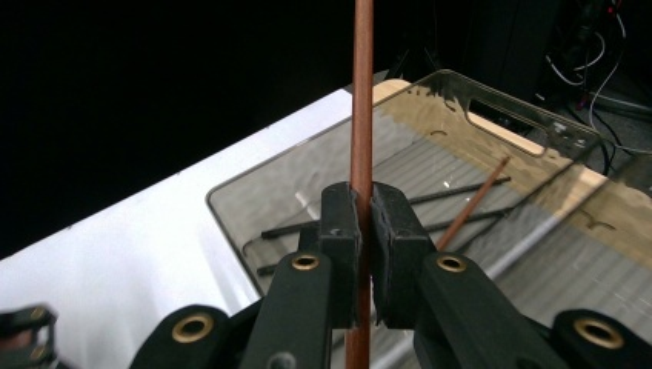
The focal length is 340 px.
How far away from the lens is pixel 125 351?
26.1 cm

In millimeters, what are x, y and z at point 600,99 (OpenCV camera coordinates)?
(1102, -343, 1330)

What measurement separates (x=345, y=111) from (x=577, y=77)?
4.227 ft

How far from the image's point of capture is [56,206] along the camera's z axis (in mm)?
445

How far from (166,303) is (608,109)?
5.534 ft

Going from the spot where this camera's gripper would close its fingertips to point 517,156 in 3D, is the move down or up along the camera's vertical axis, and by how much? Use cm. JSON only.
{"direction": "up", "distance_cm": 3.3}

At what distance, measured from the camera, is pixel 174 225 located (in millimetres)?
348

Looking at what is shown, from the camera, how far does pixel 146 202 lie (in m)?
0.38

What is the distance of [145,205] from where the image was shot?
375mm

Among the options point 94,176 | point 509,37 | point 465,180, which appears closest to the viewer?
point 465,180

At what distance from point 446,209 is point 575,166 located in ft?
0.34

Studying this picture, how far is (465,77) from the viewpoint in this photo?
0.32 m

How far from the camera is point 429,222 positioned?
0.978ft

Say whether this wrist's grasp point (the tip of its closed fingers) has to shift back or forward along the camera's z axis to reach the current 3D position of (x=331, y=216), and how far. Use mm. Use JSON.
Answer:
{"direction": "back", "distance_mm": 30}

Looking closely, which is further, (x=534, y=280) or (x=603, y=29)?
(x=603, y=29)

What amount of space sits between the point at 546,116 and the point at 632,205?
0.288 ft

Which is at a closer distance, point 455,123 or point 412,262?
point 412,262

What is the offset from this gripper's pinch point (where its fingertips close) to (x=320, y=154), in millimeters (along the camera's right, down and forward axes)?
(-13, -34, 195)

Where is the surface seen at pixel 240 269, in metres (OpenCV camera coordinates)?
(-0.075, 0.076, 0.296)

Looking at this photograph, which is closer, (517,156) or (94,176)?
(517,156)

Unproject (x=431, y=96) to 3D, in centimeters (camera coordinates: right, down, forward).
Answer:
(11.1, -9.3, 35.1)

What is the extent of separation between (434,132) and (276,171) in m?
0.20

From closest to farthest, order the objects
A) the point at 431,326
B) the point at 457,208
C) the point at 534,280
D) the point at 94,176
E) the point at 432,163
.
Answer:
the point at 431,326 < the point at 534,280 < the point at 457,208 < the point at 432,163 < the point at 94,176

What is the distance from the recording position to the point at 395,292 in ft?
0.24

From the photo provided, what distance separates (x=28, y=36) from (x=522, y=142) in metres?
0.53

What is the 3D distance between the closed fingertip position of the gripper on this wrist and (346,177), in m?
0.23

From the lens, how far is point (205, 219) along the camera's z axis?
13.63 inches
